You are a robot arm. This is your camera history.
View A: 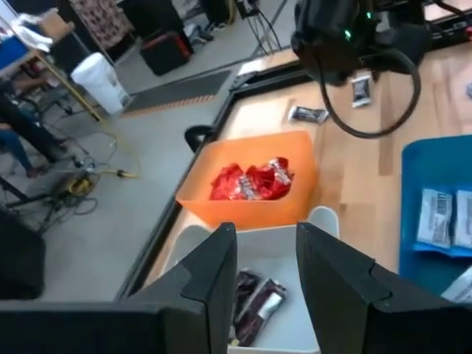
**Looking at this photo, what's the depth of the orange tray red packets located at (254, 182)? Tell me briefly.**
The depth is 0.47 meters.

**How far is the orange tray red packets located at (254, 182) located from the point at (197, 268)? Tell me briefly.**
About 0.40 meters.

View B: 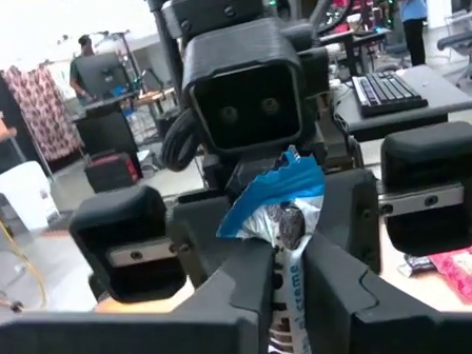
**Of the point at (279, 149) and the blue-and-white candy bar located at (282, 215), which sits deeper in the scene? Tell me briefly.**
The point at (279, 149) is further away.

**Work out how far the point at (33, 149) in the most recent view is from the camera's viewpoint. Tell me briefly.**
Close to 5.10 meters.

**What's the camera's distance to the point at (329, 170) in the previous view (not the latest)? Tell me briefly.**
Somewhere near 0.46 meters.

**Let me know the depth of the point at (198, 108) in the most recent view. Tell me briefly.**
0.15 meters.

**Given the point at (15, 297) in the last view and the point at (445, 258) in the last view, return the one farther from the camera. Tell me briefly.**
It would be the point at (15, 297) in the last view.

